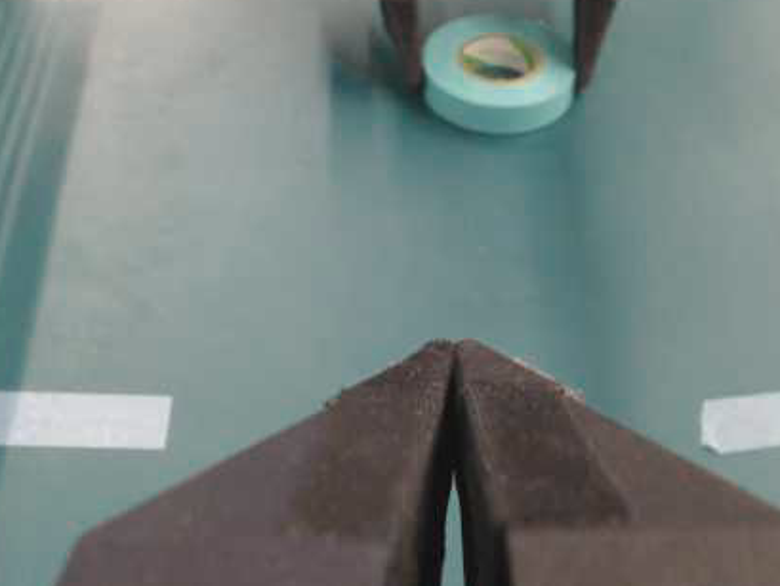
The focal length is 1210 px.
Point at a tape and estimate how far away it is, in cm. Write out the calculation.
Location: (502, 79)
Opposite edges: (426, 75), (574, 75)
Span in pixels = 574 - 426 = 148 px
Actual span ≈ 5.1 cm
Depth = focal length * actual span / span in pixels = 1210 * 5.1 / 148 = 41.7 cm
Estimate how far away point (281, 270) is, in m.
0.36
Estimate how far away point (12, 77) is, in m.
0.41
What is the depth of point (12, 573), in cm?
28.8
